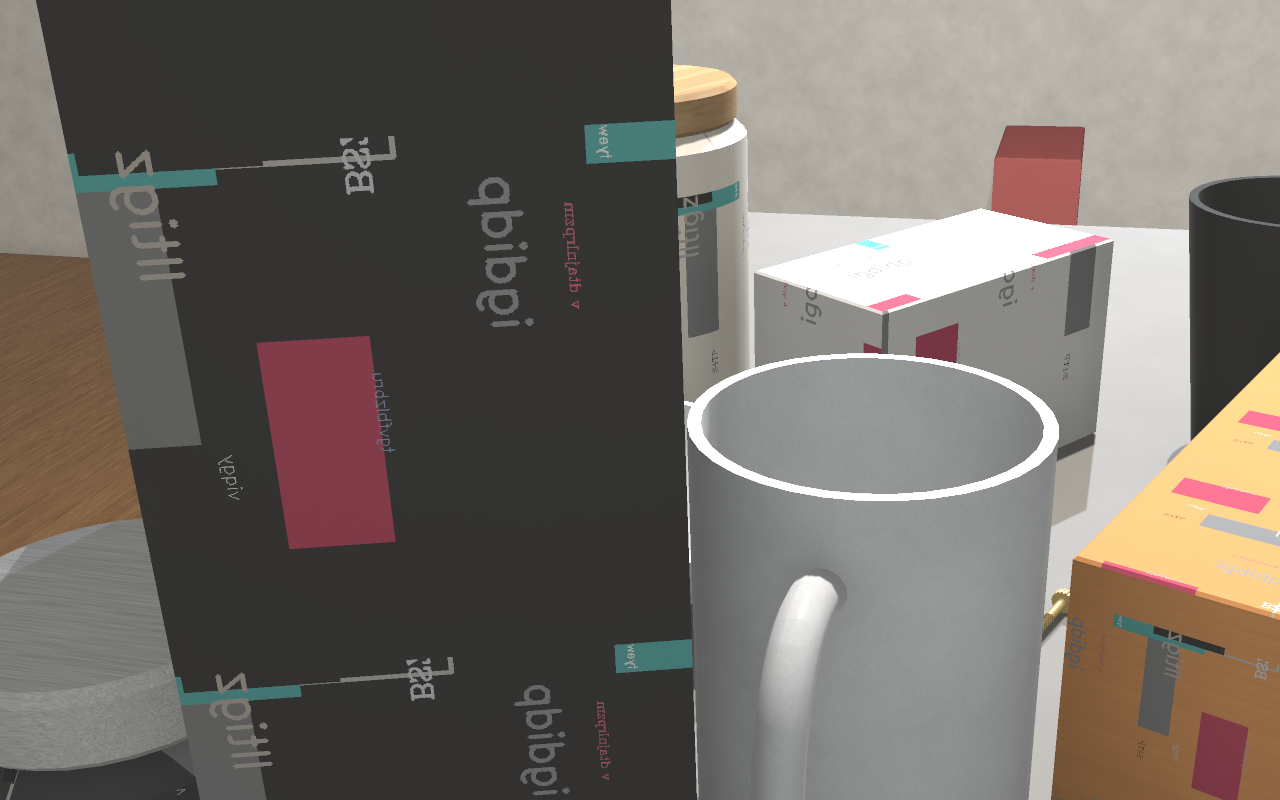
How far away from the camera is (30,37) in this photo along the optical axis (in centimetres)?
355.6

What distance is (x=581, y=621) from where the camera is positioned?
0.481 feet

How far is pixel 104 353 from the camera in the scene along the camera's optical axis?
3042 millimetres

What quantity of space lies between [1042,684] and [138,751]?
0.256 metres

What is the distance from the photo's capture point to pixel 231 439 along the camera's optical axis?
13.6 centimetres

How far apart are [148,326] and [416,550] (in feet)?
0.114

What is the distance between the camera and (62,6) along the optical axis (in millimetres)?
119

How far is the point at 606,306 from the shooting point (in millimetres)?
133

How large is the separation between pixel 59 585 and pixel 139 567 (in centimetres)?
1.4

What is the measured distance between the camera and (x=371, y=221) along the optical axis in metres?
0.128

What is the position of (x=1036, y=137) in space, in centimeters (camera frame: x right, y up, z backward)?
(78.4, 51.9, -269.7)

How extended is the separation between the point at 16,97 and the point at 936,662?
12.729ft

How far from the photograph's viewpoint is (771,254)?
78.0 cm

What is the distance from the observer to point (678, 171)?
0.477 m

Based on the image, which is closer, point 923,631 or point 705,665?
point 923,631

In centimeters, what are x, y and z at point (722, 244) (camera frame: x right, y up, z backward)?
(3.0, 5.7, -49.8)

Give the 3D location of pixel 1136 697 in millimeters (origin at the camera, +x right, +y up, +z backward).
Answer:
(112, -67, -309)

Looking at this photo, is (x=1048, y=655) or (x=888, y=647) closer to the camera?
(x=888, y=647)

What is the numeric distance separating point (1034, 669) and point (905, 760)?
37 millimetres

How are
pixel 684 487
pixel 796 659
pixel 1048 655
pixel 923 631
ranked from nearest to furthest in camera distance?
1. pixel 684 487
2. pixel 796 659
3. pixel 923 631
4. pixel 1048 655

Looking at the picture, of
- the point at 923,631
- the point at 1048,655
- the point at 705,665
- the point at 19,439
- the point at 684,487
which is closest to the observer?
the point at 684,487

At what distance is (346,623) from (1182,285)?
64.0cm

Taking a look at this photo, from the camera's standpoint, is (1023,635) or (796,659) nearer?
(796,659)
